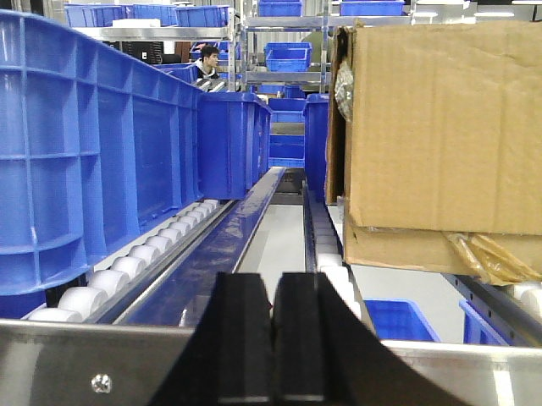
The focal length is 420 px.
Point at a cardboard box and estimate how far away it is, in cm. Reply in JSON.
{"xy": [440, 127], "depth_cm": 31.9}
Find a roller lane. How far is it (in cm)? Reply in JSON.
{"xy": [136, 258], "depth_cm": 36.0}
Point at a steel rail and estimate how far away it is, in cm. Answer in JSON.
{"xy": [77, 350], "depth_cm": 18.9}
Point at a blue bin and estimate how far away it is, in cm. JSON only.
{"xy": [85, 144], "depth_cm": 29.5}
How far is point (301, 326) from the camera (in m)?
0.09
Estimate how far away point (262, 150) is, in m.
0.89
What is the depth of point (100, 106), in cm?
31.6
